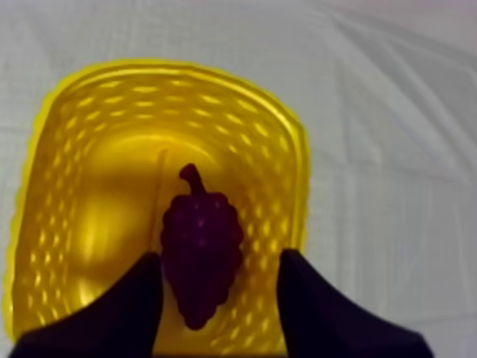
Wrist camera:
Prompt: Before I go further, how long is the red fruit?
Response: 119 mm

Prompt: Measure the width of the red fruit from the image.
Response: 57 mm

Prompt: Work out how far the red fruit is from the camera's viewpoint.
Response: 268 mm

